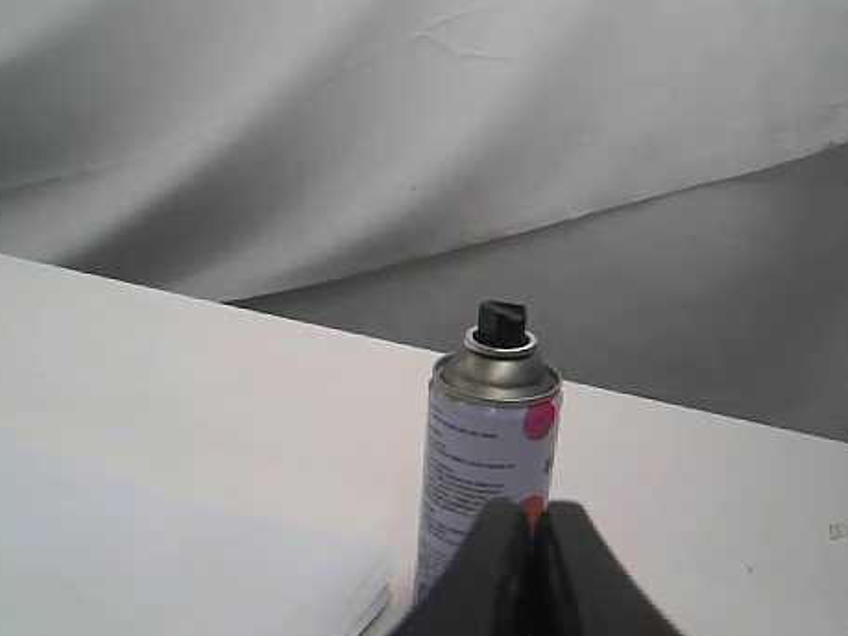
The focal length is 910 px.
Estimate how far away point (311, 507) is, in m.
0.528
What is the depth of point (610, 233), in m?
0.975
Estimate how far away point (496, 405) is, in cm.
38.4
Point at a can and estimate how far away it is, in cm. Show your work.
Location: (479, 463)
Endpoints: (425, 450), (553, 459)
Span in the image = √((553 − 425)² + (459 − 450)²) = 128 px
True span ≈ 5.7 cm
Distance = focal length × true span ÷ span in the image = 910 × 5.7 ÷ 128 = 40.5 cm
